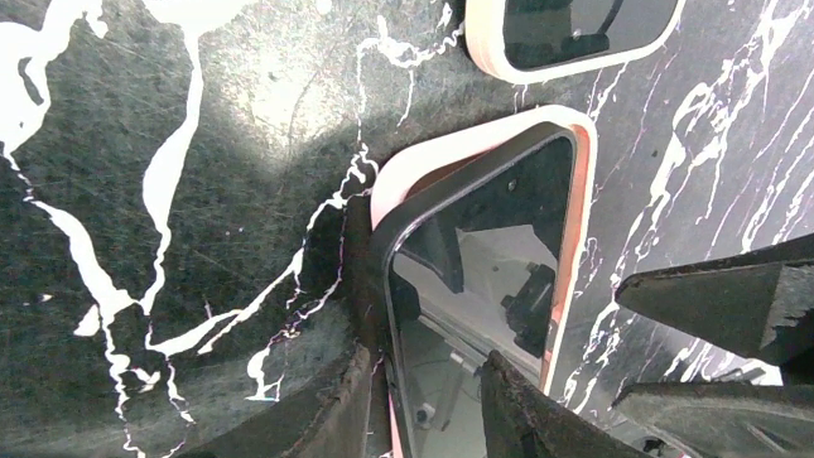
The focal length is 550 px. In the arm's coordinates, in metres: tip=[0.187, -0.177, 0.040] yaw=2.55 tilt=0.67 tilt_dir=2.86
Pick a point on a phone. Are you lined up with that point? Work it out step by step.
Phone: pixel (550, 29)
Going straight down, the gripper lands at: (417, 349)
Error right in the image ≈ 0.048 m
Error up in the image ≈ 0.073 m
Image right, in the arm's axes = (cos(yaw), sin(yaw)) = (cos(2.55), sin(2.55)) = (-0.830, 0.558)
Image up, in the arm's axes = (-sin(yaw), cos(yaw)) = (-0.558, -0.830)
Move = error right · image right + error up · image up = 0.048 · (-0.830, 0.558) + 0.073 · (-0.558, -0.830) = (-0.081, -0.034) m
New position = tip + move = (0.187, -0.177) + (-0.081, -0.034) = (0.106, -0.211) m
Distance to move = √((-0.081)² + (-0.034)²) = 0.088 m
Lined up (within 0.02 m)? 0.088 ≥ 0.02, so no
